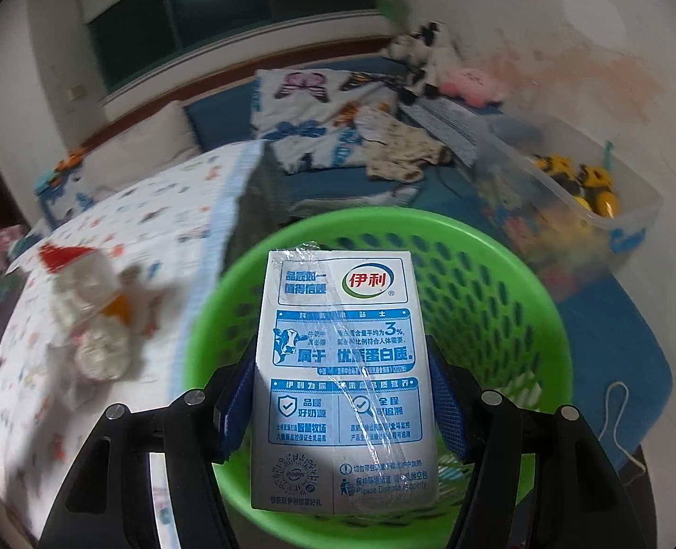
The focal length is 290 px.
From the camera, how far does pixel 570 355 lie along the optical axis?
14.3 centimetres

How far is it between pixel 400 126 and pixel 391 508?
1048 mm

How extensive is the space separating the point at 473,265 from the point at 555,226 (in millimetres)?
326

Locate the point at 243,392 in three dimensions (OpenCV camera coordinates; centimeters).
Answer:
(-3.0, 3.8, 8.3)

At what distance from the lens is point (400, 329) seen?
10.5 centimetres

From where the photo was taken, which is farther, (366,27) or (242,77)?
(366,27)

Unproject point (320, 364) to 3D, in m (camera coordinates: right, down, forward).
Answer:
(-0.006, 0.031, 0.098)

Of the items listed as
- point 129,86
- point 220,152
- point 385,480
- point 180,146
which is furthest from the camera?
point 129,86

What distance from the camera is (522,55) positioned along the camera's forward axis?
53.4cm

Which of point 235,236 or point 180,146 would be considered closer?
point 235,236

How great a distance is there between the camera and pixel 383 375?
0.312 feet

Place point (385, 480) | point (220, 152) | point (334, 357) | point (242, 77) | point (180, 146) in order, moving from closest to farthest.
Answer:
point (385, 480) → point (334, 357) → point (220, 152) → point (180, 146) → point (242, 77)

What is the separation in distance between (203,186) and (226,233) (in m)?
0.160

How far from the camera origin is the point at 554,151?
0.571 metres

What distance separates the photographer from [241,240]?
318 mm

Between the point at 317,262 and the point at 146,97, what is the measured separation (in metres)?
2.132

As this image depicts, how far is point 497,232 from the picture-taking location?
617mm

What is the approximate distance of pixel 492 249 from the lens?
0.215m

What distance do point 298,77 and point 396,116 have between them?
16.43 inches

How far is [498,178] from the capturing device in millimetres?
544

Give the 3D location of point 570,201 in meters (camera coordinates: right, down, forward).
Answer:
(0.346, -0.106, 0.318)

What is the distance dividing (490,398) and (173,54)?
2.270 m

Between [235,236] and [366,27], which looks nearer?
[235,236]
